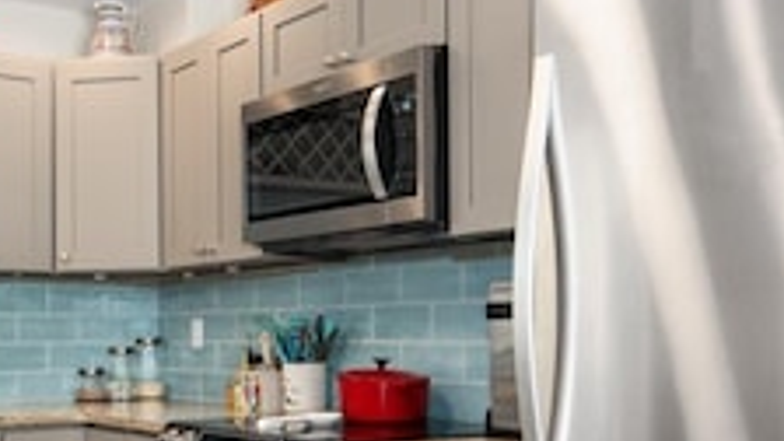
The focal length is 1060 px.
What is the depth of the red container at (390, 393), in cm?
289.6
